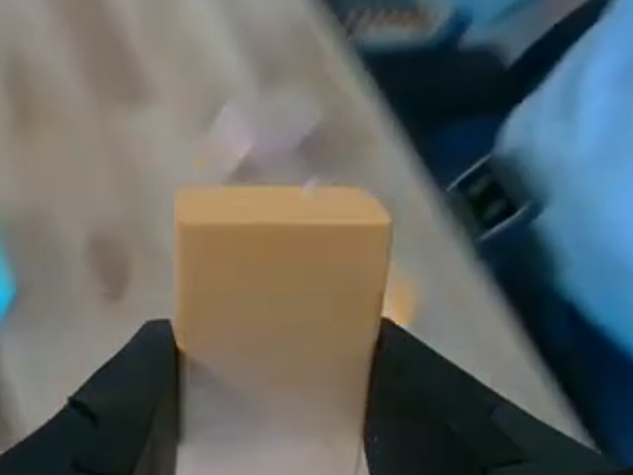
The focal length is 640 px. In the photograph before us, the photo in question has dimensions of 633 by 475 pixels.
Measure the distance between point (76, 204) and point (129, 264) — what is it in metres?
0.04

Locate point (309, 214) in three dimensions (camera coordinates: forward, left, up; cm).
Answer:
(9.1, 0.1, 0.3)

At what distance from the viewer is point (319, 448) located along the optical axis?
0.10 m

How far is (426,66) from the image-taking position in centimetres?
69.4

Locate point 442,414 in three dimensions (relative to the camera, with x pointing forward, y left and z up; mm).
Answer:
(76, -14, -20)

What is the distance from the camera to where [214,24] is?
45.5 centimetres

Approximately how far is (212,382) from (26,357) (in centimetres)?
20.9

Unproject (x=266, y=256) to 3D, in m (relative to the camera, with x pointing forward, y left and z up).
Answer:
(0.089, 0.007, -0.003)

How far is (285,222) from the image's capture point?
0.289 ft

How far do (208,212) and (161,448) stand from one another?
3.2cm

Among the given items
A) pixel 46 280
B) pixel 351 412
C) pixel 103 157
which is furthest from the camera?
pixel 103 157

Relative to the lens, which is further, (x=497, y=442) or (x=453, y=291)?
(x=453, y=291)

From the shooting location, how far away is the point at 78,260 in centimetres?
30.5

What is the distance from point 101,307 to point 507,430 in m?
0.26

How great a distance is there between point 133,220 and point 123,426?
280 millimetres

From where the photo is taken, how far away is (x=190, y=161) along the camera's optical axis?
1.235ft

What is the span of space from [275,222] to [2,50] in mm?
331

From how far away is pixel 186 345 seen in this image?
0.09 m

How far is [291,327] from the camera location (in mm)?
93

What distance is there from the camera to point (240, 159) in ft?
1.29

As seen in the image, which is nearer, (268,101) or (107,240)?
(107,240)

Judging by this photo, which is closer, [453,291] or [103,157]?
[103,157]

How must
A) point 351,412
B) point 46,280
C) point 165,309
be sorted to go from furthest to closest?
point 165,309 → point 46,280 → point 351,412
